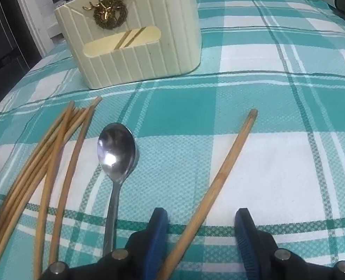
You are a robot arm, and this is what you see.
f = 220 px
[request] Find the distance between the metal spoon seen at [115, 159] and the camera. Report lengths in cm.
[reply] Depth: 15.9 centimeters.
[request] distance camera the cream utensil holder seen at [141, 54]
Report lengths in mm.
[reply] Roughly 228 millimeters.
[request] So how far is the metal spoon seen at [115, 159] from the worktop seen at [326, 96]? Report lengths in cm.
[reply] Best guess: 20.4 centimeters.
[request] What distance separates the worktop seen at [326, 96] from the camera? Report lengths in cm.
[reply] The worktop seen at [326, 96] sits about 17.1 centimeters away.
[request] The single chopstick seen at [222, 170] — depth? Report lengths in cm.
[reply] About 14.3 centimeters.
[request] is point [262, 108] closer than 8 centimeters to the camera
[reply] no
